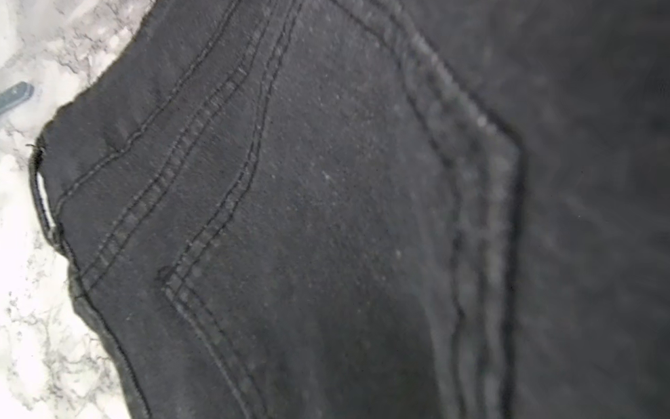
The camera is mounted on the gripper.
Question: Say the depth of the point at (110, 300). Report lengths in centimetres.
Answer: About 19.1 centimetres

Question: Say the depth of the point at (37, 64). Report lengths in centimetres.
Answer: About 36.4 centimetres

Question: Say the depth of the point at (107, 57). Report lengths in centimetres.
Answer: About 30.9 centimetres

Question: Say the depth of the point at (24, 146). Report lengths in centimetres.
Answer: About 34.2 centimetres

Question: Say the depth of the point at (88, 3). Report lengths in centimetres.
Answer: About 34.4 centimetres

